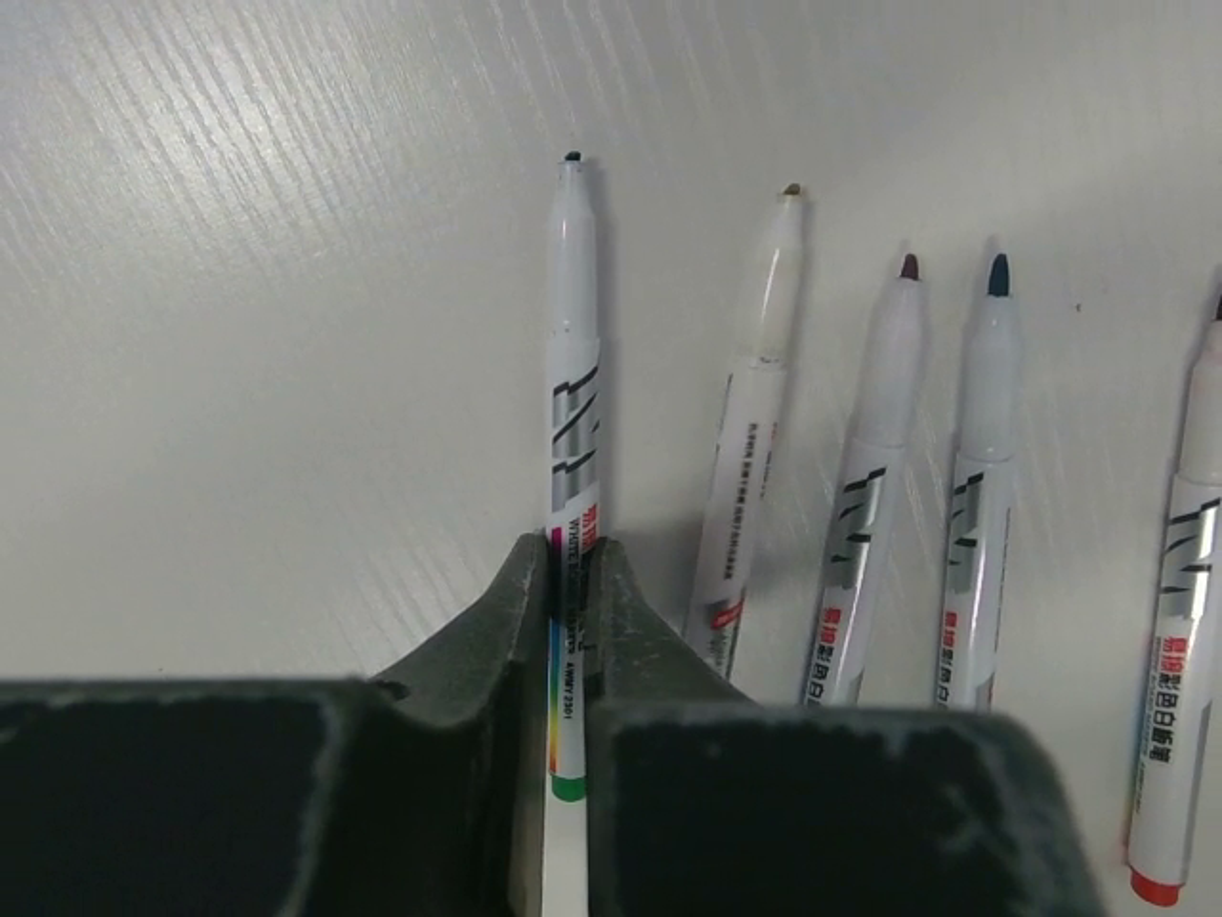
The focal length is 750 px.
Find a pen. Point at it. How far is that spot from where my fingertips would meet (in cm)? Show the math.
Where the fingertips would meet: pixel (615, 558), depth ≈ 14.9 cm
Pen: pixel (770, 295), depth ≈ 13.3 cm
Forward = object depth − fingertip depth = 13.3 − 14.9 = -1.6 cm
Right of the fingertips ≈ 2.7 cm
Down from the fingertips ≈ -4.9 cm
Distance = √(forward² + right² + down²) = √((-1.6)² + 2.7² + (-4.9)²) = 5.8 cm
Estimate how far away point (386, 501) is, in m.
0.148
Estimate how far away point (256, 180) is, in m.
0.130
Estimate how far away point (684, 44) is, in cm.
12.1
